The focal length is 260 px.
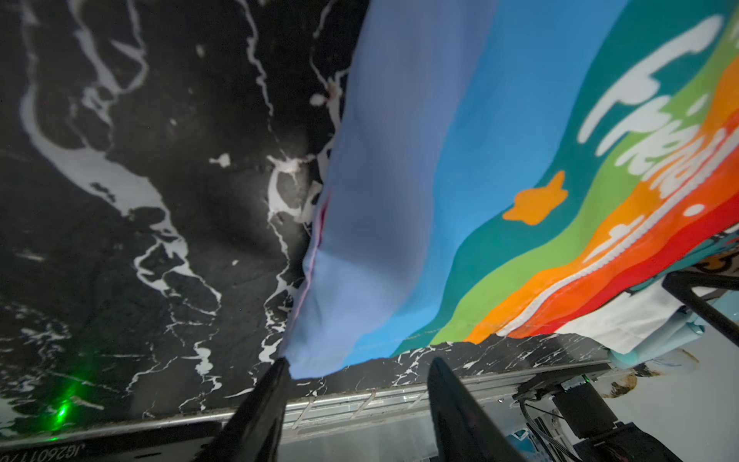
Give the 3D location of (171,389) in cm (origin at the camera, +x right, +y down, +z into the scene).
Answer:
(-11.1, 8.9, 15.1)

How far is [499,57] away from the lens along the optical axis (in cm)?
6.4

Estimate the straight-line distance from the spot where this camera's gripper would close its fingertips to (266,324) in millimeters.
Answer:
61

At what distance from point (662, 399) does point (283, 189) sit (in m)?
0.851

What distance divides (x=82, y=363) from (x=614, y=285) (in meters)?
0.307

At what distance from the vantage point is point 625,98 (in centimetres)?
8.0

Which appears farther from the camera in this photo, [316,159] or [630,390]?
[630,390]

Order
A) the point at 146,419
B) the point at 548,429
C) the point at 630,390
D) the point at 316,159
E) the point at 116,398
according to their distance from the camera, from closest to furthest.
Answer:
1. the point at 316,159
2. the point at 116,398
3. the point at 146,419
4. the point at 548,429
5. the point at 630,390

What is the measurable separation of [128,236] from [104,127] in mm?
35

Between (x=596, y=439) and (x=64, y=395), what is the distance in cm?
56.1

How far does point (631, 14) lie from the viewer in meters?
0.064

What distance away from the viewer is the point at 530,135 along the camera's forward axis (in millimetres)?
79

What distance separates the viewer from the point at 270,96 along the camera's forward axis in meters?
0.068

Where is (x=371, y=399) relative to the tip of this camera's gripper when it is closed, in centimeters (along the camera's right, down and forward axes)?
(0.9, 10.8, 15.6)

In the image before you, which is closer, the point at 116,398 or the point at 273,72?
the point at 273,72

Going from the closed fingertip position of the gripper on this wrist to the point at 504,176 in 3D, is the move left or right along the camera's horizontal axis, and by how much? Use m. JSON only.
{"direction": "right", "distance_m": 0.049}

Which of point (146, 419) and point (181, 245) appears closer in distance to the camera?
point (181, 245)

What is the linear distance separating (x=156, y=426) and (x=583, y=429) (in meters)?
0.522

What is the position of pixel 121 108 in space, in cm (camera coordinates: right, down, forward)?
(-5.8, -2.6, 6.2)

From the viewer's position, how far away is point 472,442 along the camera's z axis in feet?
0.201

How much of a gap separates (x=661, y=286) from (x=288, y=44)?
0.309 metres

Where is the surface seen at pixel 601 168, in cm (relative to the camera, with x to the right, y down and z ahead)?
(9.1, -2.1, 9.7)

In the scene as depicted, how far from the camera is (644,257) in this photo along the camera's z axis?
16.0 cm

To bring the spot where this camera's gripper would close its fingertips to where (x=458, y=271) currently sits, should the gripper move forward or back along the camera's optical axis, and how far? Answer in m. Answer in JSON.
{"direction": "forward", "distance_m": 0.028}

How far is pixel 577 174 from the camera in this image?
9.7cm

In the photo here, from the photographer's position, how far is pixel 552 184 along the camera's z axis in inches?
3.80

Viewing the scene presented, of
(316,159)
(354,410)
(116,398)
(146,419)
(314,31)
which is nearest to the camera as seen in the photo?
(314,31)
